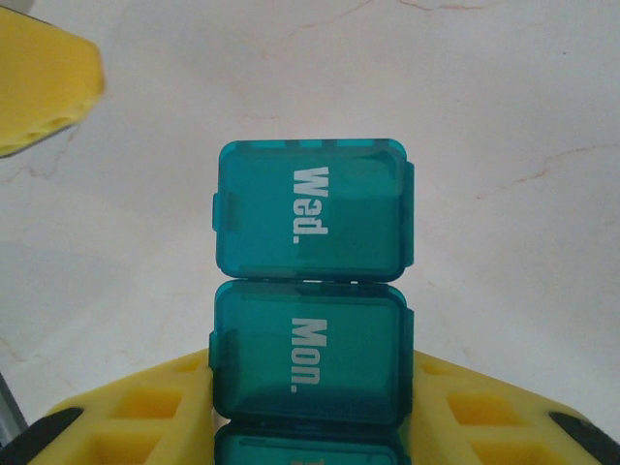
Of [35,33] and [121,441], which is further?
[35,33]

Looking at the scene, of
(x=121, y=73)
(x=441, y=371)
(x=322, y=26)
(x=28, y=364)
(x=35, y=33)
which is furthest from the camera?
(x=121, y=73)

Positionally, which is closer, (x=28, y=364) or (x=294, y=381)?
(x=294, y=381)

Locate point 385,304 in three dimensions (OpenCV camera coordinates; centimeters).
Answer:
(1.5, 1.4, 7.3)

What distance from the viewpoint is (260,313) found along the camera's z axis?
0.08 meters

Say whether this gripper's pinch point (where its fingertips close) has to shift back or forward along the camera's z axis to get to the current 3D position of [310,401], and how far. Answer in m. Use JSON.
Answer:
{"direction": "back", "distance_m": 0.020}

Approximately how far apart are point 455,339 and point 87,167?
1.067 feet

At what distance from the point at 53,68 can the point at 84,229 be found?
23.1cm

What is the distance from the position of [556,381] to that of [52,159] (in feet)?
1.39

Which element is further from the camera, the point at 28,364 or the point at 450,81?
the point at 28,364

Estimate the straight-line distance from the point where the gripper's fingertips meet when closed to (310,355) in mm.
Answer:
22

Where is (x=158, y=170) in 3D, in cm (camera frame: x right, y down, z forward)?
(-11.8, -4.8, 29.8)

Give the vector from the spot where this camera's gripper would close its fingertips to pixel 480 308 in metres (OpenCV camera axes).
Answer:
(0.084, 0.004, 0.095)

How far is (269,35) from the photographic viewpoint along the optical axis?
28.4 cm

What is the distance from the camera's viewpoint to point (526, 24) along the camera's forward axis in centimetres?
20.9

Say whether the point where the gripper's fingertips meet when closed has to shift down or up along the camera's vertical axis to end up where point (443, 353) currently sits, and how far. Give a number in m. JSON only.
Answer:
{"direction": "down", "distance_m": 0.027}

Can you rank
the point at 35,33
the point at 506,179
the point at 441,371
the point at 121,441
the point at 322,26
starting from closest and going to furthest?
the point at 121,441
the point at 441,371
the point at 35,33
the point at 506,179
the point at 322,26

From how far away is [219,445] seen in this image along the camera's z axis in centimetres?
7.7

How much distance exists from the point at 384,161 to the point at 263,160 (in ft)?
0.08

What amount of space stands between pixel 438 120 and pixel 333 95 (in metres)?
0.07

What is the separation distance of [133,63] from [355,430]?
1.216ft

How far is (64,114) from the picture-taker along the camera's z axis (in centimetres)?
12.4

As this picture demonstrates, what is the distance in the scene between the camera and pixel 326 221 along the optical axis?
75mm

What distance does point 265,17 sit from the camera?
0.948 feet

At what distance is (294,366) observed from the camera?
7.5 centimetres

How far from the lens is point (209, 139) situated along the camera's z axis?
0.934 ft

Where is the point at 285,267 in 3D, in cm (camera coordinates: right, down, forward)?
(-0.5, 0.7, 7.6)
